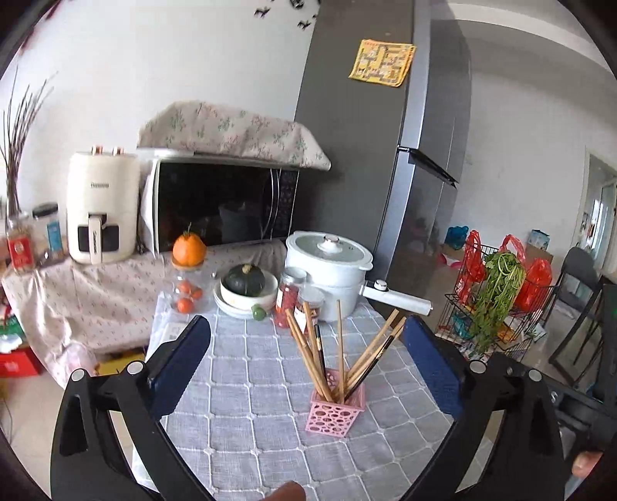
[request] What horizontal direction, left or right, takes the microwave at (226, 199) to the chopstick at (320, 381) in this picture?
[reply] Right
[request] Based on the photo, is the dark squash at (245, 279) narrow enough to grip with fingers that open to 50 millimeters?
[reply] No
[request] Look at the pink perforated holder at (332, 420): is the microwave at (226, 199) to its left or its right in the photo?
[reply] Left
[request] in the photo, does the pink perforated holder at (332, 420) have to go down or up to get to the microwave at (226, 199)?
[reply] Up
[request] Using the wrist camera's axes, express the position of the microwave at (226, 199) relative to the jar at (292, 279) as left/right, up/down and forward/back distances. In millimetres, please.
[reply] 193 millimeters to the left; 208 millimeters up; 98 millimeters forward
